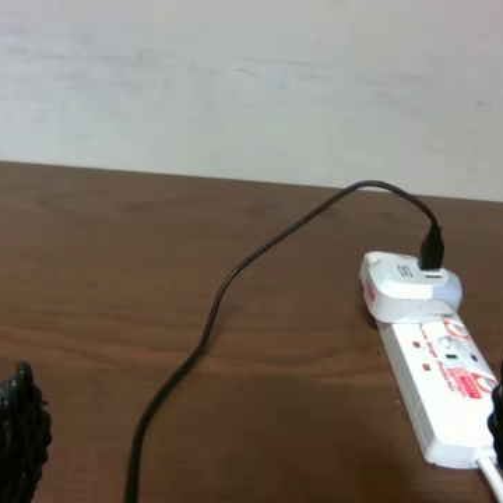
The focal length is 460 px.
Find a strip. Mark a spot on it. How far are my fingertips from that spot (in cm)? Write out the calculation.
Where the fingertips would meet: pixel (260, 416), depth ≈ 9.5 cm
Strip: pixel (443, 380), depth ≈ 30.4 cm
Forward = object depth − fingertip depth = 30.4 − 9.5 = 20.9 cm
Right of the fingertips ≈ 12.3 cm
Down from the fingertips ≈ 5.3 cm
Distance = √(forward² + right² + down²) = √(20.9² + 12.3² + 5.3²) = 24.8 cm
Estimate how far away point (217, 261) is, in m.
0.455
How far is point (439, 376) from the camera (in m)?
0.307
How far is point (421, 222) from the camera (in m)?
0.563
